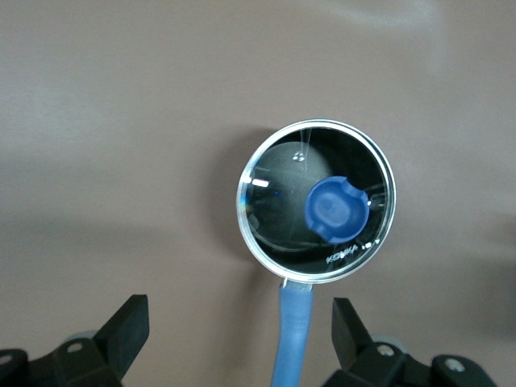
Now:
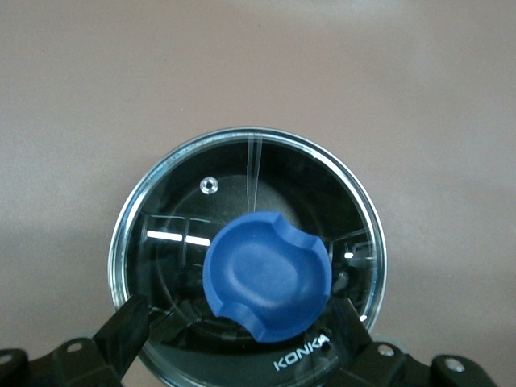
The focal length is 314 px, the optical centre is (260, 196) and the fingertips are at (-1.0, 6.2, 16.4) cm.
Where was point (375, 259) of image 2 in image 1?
[387, 205]
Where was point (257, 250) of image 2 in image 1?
[330, 197]
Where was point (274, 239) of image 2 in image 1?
[339, 191]
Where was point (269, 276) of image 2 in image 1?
[335, 211]
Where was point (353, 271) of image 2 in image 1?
[371, 212]
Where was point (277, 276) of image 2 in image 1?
[339, 211]
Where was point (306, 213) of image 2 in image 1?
[340, 170]
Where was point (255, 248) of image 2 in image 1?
[329, 196]
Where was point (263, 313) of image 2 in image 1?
[331, 229]
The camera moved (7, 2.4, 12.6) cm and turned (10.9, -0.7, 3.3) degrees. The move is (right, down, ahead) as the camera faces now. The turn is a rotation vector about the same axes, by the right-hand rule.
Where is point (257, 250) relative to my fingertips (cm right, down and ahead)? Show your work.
Same point in image 1: (330, 197)
Lens distortion: small
Corrected for the turn = (330, 197) rotated by (-10.9, 0.7, -3.3) degrees = (337, 253)
Disparity in x = 337 - 257 = 80 px
Pixels from centre = 337 - 260 = 77 px
Depth = (focal length · move right - pixels from centre · move ahead) / disparity = (314 · 7 - 77 · 12.6) / 80 = (2198 - 970.2) / 80 = 1227.8 / 80 = 15.3 cm
Right of the camera = (x - centre x) · depth / focal length = (257 - 260) · 15.3 / 314 = -0.1 cm
Down from the camera = (y - centre y) · depth / focal length = (250 - 196) · 15.3 / 314 = 2.6 cm
Offset = (right, down, depth) - fingertips = (-0.1, 2.6, 15.3) - (-1.0, 6.2, 16.4) = (0.9, -3.6, -1.1) cm
Between the fingers? no
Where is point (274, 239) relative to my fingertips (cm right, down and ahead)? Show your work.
Same point in image 1: (339, 191)
Lens distortion: small
Corrected for the turn = (339, 191) rotated by (-10.9, 0.7, -3.3) degrees = (346, 247)
Disparity in x = 346 - 274 = 72 px
Pixels from centre = 346 - 260 = 86 px
Depth = (focal length · move right - pixels from centre · move ahead) / disparity = (314 · 7 - 86 · 12.6) / 72 = (2198 - 1083.6) / 72 = 1114.4 / 72 = 15.5 cm
Right of the camera = (x - centre x) · depth / focal length = (274 - 260) · 15.5 / 314 = 0.7 cm
Down from the camera = (y - centre y) · depth / focal length = (239 - 196) · 15.5 / 314 = 2.1 cm
Offset = (right, down, depth) - fingertips = (0.7, 2.1, 15.5) - (-1.0, 6.2, 16.4) = (1.7, -4.1, -0.9) cm
Between the fingers? no
